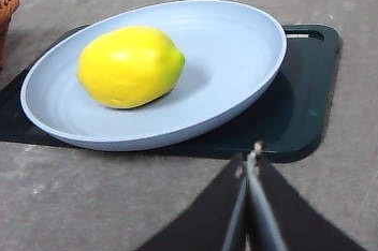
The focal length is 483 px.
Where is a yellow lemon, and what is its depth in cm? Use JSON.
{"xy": [130, 67], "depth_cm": 33.1}
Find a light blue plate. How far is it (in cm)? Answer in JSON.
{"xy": [230, 46], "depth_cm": 40.8}
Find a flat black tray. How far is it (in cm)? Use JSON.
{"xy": [309, 86], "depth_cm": 35.7}
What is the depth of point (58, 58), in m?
0.401
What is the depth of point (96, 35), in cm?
42.9
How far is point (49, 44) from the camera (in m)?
0.487
